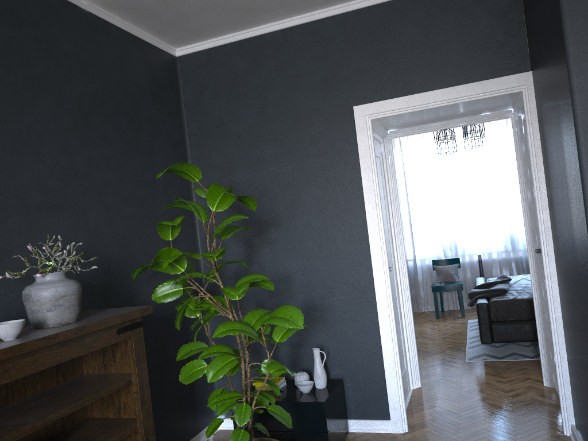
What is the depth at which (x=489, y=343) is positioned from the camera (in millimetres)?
4950

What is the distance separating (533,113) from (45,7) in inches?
115

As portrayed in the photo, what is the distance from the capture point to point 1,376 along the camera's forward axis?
181 centimetres

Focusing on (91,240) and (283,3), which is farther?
(283,3)

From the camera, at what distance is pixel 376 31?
350cm

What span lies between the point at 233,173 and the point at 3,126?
68.1 inches

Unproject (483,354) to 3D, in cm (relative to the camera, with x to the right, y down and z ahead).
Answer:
(193, 128, 518)

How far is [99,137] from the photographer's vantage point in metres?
3.07

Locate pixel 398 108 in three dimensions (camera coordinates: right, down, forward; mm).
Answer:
(707, -808, 3434)

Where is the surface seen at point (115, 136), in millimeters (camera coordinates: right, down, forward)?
(-1127, -583, 3220)

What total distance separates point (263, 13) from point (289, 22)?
228mm

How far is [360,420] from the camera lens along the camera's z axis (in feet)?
11.9

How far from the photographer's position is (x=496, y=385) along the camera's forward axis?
423 cm

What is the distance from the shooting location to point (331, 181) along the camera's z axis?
3.64m

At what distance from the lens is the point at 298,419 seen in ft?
10.6

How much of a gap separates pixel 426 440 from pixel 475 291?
2.34m

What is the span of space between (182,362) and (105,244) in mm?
1103

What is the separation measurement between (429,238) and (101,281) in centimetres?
582

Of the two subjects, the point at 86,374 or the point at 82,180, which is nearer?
the point at 86,374

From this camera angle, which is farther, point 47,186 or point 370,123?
point 370,123

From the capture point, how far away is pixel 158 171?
362 centimetres

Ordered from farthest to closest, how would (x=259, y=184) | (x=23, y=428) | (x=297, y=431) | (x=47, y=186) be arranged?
(x=259, y=184), (x=297, y=431), (x=47, y=186), (x=23, y=428)

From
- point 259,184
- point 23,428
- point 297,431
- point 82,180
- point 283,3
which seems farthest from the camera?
point 259,184
